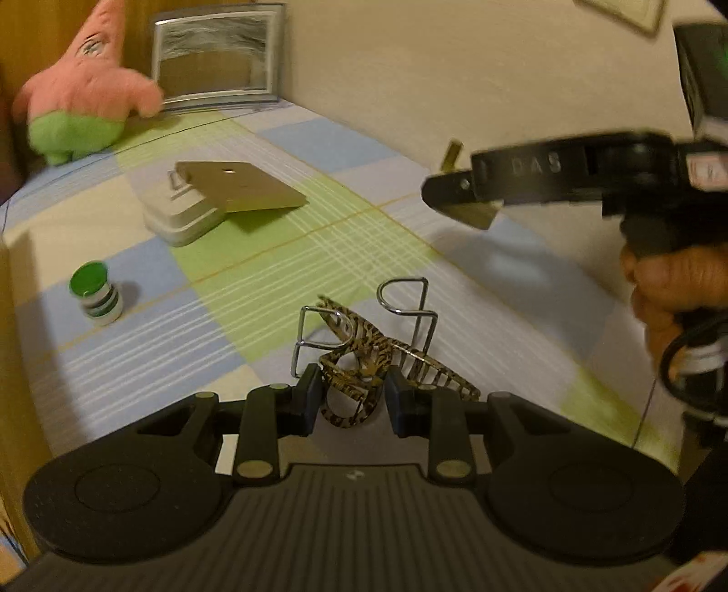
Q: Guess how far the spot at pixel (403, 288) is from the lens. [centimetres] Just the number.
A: 24.2
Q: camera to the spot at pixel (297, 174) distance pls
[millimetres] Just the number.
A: 332
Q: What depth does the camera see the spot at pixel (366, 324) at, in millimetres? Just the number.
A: 165
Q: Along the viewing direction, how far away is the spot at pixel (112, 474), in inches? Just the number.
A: 1.9
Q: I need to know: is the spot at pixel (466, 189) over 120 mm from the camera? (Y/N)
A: Y.
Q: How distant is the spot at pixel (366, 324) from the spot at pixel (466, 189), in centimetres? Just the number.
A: 8.7
